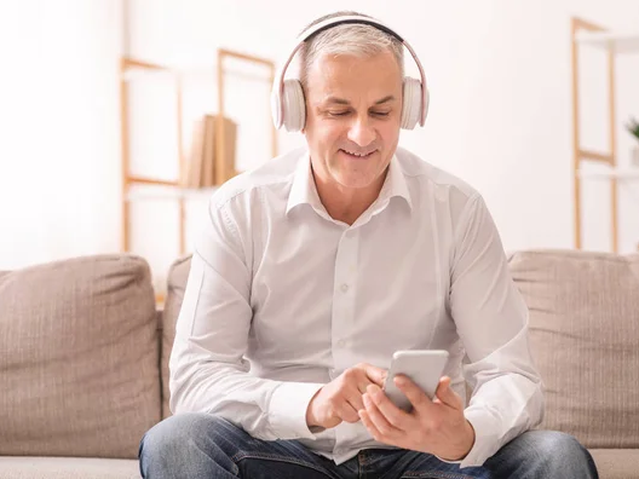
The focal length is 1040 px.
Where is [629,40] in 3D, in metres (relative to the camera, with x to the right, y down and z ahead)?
(0.89, -0.57, 3.00)

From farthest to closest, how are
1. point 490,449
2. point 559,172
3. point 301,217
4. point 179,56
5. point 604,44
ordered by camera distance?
point 179,56, point 559,172, point 604,44, point 301,217, point 490,449

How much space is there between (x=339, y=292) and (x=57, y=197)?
2727 millimetres

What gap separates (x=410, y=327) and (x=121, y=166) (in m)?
2.74

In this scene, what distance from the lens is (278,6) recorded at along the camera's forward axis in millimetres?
4146

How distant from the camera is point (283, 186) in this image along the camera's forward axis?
159 cm

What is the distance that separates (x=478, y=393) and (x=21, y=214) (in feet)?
9.21

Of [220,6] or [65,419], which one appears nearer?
[65,419]

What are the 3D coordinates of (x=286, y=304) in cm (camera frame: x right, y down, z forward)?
(-5, 10, 154)

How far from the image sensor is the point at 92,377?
6.33 ft

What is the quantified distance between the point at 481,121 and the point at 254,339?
240 centimetres

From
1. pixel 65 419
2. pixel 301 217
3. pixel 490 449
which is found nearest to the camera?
pixel 490 449

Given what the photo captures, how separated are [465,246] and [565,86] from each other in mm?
2313

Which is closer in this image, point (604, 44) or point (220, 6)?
point (604, 44)

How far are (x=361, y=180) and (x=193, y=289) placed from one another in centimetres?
29

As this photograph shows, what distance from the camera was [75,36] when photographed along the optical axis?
4126 mm

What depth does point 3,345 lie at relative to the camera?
6.35 feet

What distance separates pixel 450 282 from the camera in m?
1.53

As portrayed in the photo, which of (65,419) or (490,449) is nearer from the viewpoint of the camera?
(490,449)

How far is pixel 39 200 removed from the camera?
3.92 m

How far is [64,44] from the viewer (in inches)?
160

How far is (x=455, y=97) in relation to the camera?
12.6 ft

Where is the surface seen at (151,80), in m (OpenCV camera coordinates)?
(-0.67, -0.64, 4.14)
